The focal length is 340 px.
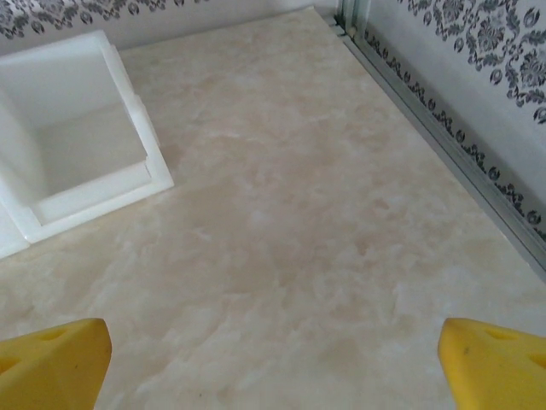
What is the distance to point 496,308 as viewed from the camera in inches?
9.58

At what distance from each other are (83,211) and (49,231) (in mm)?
29

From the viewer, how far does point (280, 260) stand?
27.3 centimetres

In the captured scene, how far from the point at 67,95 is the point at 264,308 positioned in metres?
0.311

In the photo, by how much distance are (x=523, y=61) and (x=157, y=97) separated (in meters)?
0.371

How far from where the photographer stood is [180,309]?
9.98 inches

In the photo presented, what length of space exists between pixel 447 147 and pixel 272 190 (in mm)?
209

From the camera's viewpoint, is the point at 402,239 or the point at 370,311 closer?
the point at 370,311

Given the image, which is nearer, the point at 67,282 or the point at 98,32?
the point at 67,282

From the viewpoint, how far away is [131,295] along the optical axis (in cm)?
26.1

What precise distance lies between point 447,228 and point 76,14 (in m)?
0.494

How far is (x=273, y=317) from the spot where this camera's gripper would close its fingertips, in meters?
0.160

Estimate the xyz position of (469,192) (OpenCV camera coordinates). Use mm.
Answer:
(188, -15, 319)

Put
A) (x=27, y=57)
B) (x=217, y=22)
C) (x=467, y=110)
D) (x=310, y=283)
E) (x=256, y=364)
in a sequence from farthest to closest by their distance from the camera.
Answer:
(x=217, y=22) > (x=467, y=110) > (x=27, y=57) > (x=310, y=283) > (x=256, y=364)

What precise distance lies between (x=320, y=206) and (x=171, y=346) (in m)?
0.164

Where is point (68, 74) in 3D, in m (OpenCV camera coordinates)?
(-0.210, -0.138, 0.342)

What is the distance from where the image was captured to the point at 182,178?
0.325 metres

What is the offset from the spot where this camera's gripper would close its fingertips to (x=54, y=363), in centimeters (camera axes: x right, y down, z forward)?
(-4.8, -0.2, -2.2)

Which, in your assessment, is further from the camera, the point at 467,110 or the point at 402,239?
the point at 467,110

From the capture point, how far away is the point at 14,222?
253 mm

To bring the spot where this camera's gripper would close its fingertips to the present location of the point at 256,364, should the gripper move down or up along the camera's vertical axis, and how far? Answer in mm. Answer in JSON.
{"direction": "down", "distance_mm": 72}

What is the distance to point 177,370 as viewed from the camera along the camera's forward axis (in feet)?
0.753

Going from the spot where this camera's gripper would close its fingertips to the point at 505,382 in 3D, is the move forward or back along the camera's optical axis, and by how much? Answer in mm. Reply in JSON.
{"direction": "back", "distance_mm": 24}

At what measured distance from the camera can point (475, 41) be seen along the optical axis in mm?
332

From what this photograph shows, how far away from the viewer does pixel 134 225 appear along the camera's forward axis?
298 mm

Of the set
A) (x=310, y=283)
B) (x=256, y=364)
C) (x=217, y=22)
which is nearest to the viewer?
(x=256, y=364)

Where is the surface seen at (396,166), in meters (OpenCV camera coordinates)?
(0.119, -0.041, 0.323)
